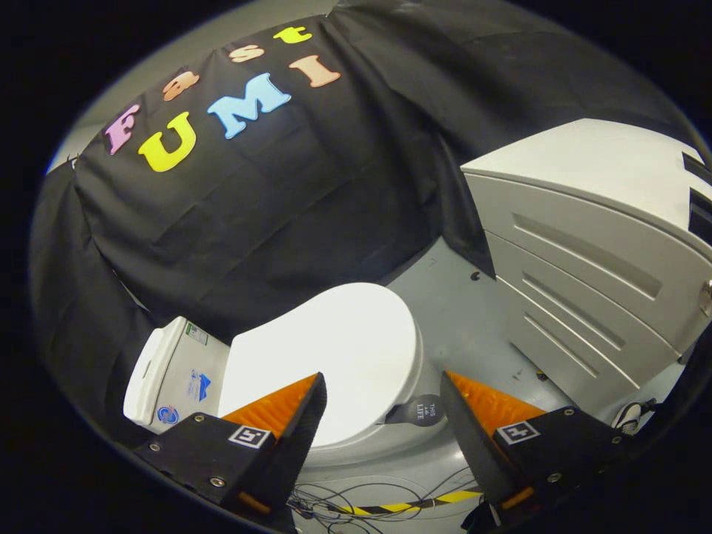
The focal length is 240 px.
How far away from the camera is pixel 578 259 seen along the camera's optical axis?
0.18m

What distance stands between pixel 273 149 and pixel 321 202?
1.275 feet

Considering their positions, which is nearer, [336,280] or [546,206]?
[546,206]

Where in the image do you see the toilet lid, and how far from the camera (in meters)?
(338, 348), 0.365 meters

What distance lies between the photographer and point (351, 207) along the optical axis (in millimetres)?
1134

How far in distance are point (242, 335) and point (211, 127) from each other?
3.678ft

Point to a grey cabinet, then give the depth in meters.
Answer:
(587,274), 0.178 meters

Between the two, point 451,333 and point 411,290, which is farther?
point 411,290

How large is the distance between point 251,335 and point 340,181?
0.87 meters

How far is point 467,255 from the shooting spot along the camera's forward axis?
998 mm

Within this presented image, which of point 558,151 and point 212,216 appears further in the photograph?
point 212,216

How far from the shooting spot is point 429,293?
95.4 cm

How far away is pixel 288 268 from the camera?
1160mm

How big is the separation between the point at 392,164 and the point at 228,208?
828 millimetres

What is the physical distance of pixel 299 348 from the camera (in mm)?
413

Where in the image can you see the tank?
(167,378)

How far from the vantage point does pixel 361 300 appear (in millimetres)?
427

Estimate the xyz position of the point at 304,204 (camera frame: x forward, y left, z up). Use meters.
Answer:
(1.080, 0.243, 0.332)

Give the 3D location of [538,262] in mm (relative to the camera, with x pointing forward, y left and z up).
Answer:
(269, -252, 11)

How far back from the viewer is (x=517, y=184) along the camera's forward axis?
0.696ft
